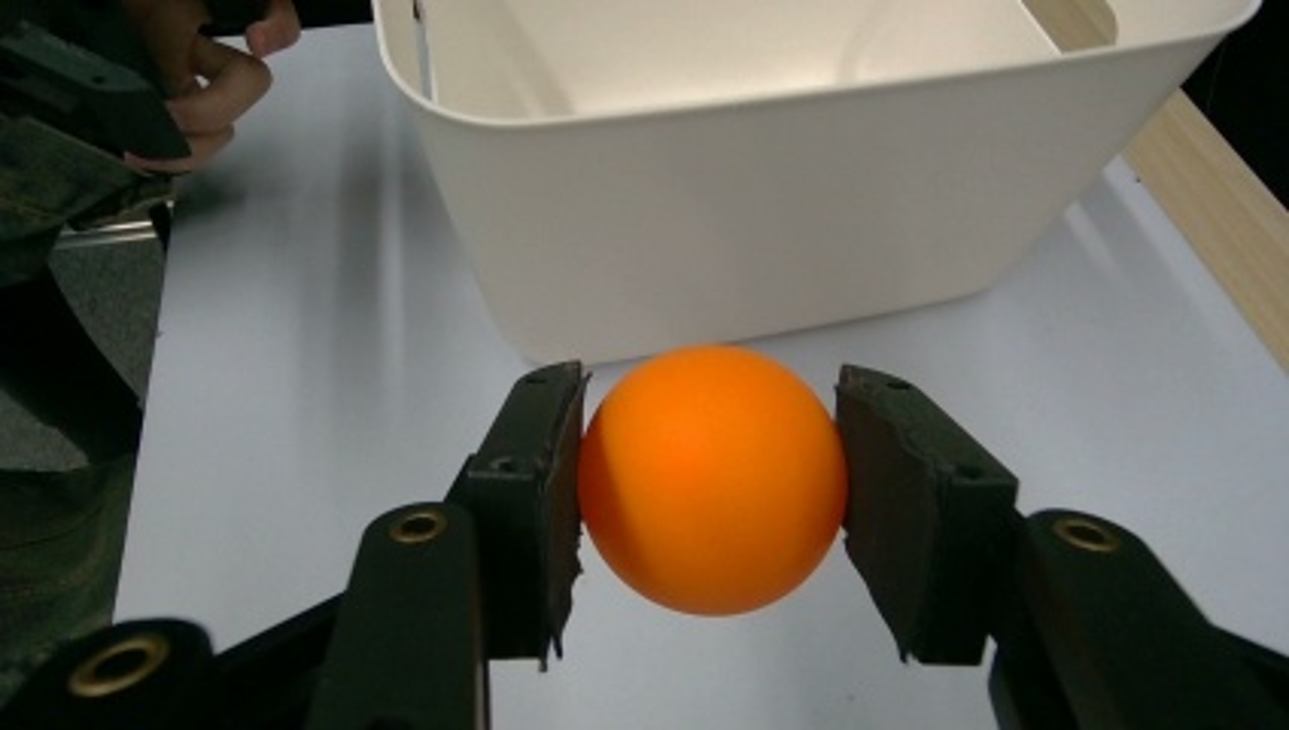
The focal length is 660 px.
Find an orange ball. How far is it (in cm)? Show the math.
Location: (712, 463)
Edge pixels: (712, 348), (712, 612)
Size in the image = 612 - 348 = 264 px
Actual size ≈ 3.2 cm
Depth = focal length * actual size / size in the image = 660 * 3.2 / 264 = 8.0 cm
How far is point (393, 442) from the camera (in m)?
0.278
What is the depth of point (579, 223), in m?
0.201
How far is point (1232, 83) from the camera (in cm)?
103.4
